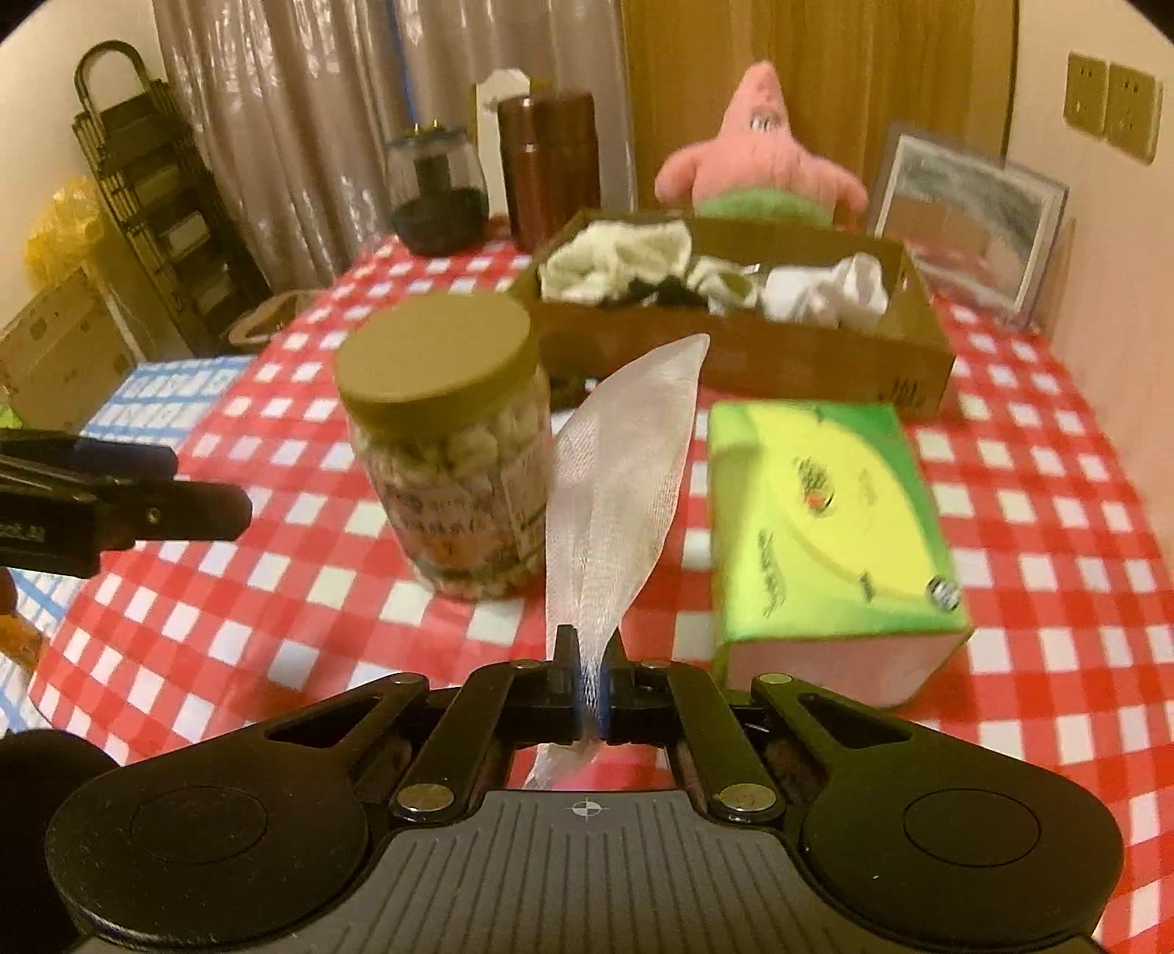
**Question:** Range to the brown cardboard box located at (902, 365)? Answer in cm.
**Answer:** 32.4

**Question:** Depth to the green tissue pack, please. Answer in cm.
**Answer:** 17.8

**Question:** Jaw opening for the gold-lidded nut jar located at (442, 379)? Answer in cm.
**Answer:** 8.8

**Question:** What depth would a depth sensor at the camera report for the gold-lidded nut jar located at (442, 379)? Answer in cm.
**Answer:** 20.7

